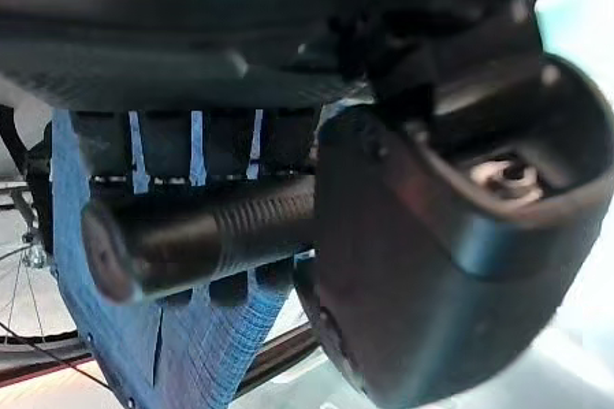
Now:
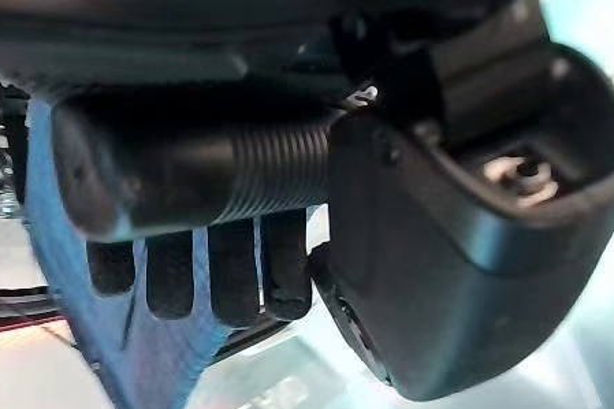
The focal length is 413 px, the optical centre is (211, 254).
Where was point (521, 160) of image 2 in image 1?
on the gripper
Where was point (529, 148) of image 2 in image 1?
on the gripper
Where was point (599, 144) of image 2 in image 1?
on the gripper
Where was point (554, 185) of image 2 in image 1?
on the gripper
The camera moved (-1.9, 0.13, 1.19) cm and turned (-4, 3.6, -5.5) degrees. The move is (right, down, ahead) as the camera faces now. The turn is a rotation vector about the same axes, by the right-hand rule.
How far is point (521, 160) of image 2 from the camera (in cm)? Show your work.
In image 1: it moves with the camera, so can't triangulate
Depth by eye ~ 5.2 cm
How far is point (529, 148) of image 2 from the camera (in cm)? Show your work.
In image 1: it moves with the camera, so can't triangulate
Depth by eye ~ 5.3 cm
